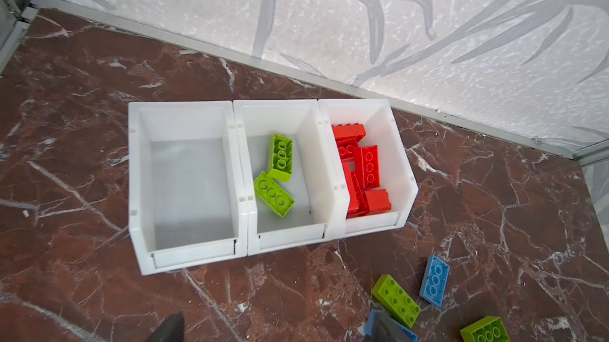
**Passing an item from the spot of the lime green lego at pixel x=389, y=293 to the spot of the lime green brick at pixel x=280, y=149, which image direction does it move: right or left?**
Left.

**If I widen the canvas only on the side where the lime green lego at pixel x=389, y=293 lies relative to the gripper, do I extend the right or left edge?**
Right.

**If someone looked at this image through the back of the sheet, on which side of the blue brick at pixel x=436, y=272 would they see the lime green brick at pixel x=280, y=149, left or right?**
Right.

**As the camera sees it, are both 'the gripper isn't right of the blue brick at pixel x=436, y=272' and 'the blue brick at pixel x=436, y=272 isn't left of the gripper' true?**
Yes.

